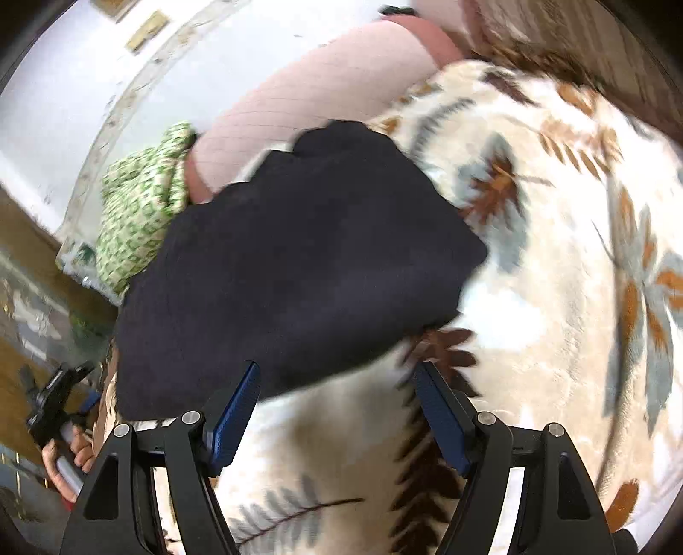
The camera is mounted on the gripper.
straight-line distance the spot at pixel [398, 420] to the spot at pixel [202, 378] (centimetres): 14.7
the leaf-patterned blanket @ [555, 299] camera range (centimetres): 12.5
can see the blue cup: No
closer: the spot at pixel [383, 444] or the spot at pixel [324, 88]: spot at pixel [383, 444]
